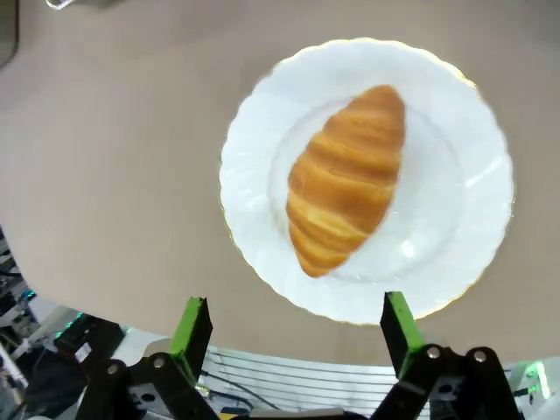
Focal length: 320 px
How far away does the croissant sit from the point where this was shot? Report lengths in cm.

18.4

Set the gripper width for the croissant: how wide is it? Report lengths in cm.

6.4

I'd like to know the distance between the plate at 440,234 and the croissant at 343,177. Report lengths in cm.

9.6

